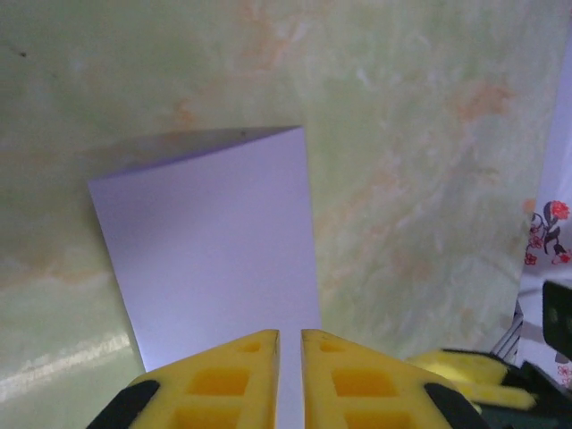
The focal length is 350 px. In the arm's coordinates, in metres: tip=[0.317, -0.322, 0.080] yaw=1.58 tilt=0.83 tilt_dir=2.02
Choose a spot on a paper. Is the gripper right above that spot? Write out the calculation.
Paper: at (210, 241)
Spot straight below the gripper: (183, 269)
Gap right in the image: about 0.012 m
Gap up in the image: about 0.009 m
Image right, in the arm's axes = (cos(yaw), sin(yaw)) = (cos(1.58), sin(1.58)) = (-0.009, 1.000)
Image up, in the arm's axes = (-sin(yaw), cos(yaw)) = (-1.000, -0.009)
Move = gap right * image right + gap up * image up = 0.012 * (-0.009, 1.000) + 0.009 * (-1.000, -0.009) = (-0.009, 0.012) m
New position = tip + move = (0.317, -0.322) + (-0.009, 0.012) = (0.308, -0.310) m
Distance to move = sqrt((-0.009)^2 + 0.012^2) = 0.015 m
Lined up (within 0.02 m)? 0.015 < 0.02, so yes
